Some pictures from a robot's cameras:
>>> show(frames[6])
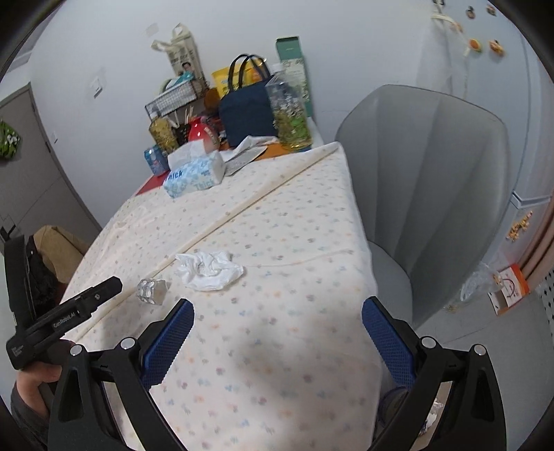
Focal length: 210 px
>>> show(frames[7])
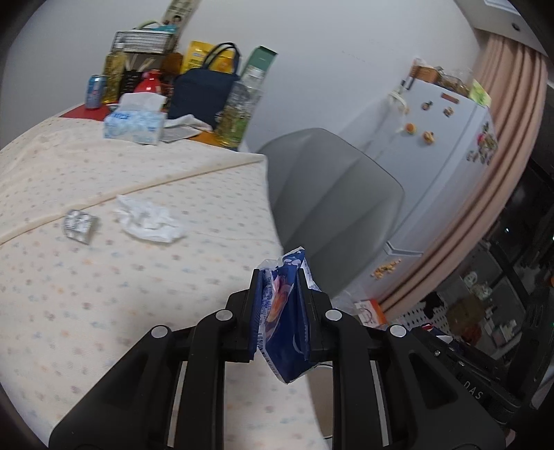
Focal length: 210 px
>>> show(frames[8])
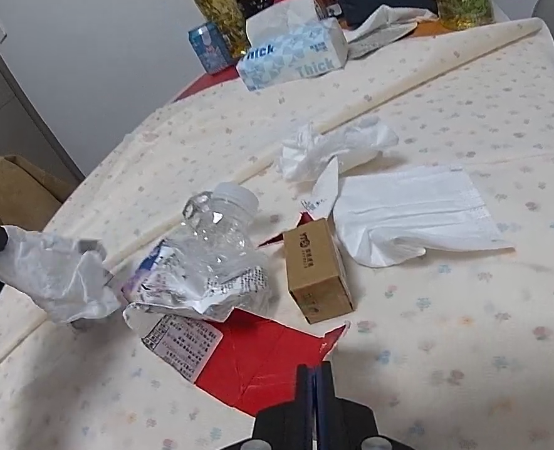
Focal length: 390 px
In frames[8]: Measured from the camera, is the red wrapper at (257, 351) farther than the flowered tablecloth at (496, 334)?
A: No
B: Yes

B: Yes

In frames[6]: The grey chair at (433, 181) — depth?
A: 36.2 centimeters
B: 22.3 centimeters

A: 36.2 centimeters

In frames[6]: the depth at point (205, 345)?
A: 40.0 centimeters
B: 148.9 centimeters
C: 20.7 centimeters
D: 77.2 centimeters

C: 20.7 centimeters

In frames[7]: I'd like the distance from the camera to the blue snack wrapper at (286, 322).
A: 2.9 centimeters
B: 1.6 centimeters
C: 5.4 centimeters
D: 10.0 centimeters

D: 10.0 centimeters

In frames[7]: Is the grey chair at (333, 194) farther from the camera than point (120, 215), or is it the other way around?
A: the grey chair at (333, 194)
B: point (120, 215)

A: the grey chair at (333, 194)

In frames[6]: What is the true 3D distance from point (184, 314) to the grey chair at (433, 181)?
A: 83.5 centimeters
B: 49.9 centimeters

B: 49.9 centimeters

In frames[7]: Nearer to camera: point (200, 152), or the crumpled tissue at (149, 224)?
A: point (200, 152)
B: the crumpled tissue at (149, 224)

B: the crumpled tissue at (149, 224)

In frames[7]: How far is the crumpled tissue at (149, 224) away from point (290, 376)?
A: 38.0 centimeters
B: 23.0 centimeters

B: 23.0 centimeters

